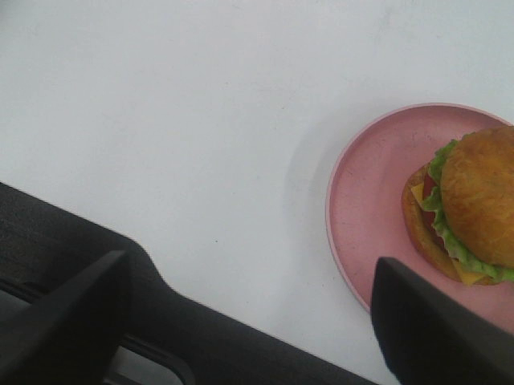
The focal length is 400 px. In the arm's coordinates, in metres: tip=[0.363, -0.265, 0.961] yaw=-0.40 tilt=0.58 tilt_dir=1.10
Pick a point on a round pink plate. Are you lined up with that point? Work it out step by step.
Round pink plate: pixel (373, 193)
Where the gripper would land: (238, 270)
Error right in the picture ≈ 0.114 m
Error up in the picture ≈ 0.064 m
Picture right, in the arm's axes = (cos(yaw), sin(yaw)) = (cos(-0.40), sin(-0.40)) = (0.921, -0.389)
Picture up, in the arm's axes = (-sin(yaw), cos(yaw)) = (0.389, 0.921)
Move = error right × picture right + error up × picture up = 0.114 × (0.921, -0.389) + 0.064 × (0.389, 0.921) = (0.130, 0.015) m
New position = tip + move = (0.363, -0.265) + (0.130, 0.015) = (0.493, -0.250) m
Length of the move = √(0.130² + 0.015²) = 0.131 m
Lined up (within 0.02 m)? 0.131 ≥ 0.02, so no
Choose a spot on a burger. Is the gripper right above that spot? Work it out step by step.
Burger: pixel (470, 204)
Where the gripper would land: (238, 270)
Error right in the picture ≈ 0.148 m
Error up in the picture ≈ 0.044 m
Picture right, in the arm's axes = (cos(yaw), sin(yaw)) = (cos(-0.40), sin(-0.40)) = (0.921, -0.389)
Picture up, in the arm's axes = (-sin(yaw), cos(yaw)) = (0.389, 0.921)
Move = error right × picture right + error up × picture up = 0.148 × (0.921, -0.389) + 0.044 × (0.389, 0.921) = (0.153, -0.017) m
New position = tip + move = (0.363, -0.265) + (0.153, -0.017) = (0.516, -0.282) m
Length of the move = √(0.153² + (-0.017)²) = 0.154 m
Lined up (within 0.02 m)? 0.154 ≥ 0.02, so no
